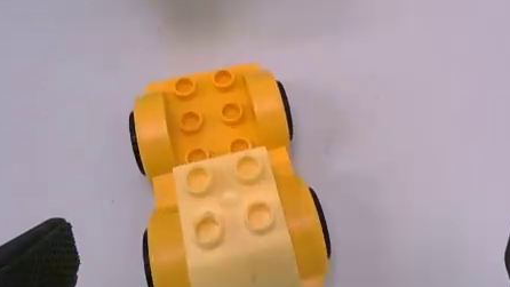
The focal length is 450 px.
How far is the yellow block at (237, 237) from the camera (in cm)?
13.4
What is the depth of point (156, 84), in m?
0.183
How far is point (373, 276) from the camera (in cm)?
16.6
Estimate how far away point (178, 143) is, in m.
0.170
